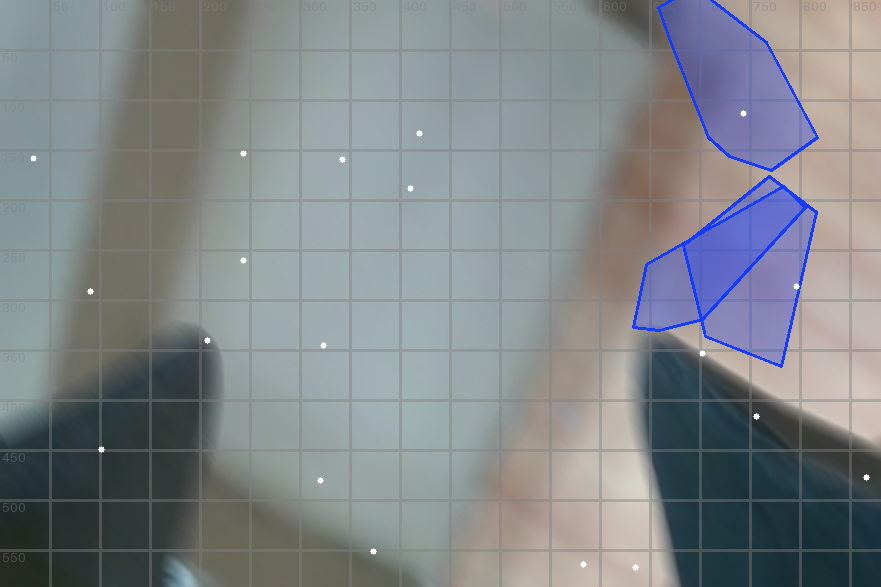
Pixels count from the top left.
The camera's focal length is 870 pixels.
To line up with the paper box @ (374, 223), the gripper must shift left.
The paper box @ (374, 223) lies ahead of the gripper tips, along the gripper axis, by 169 mm.
